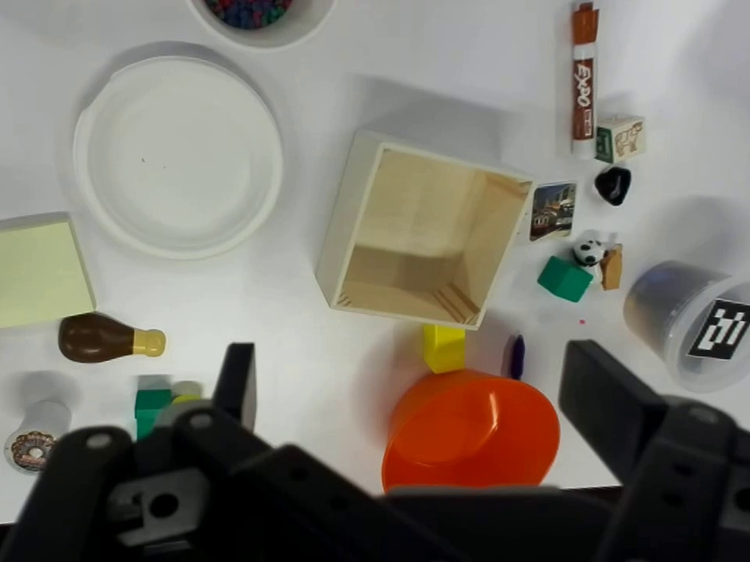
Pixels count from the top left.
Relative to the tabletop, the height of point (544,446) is 6 centimeters.
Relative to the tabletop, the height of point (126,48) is 0 centimeters.
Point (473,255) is 2 centimeters above the tabletop.
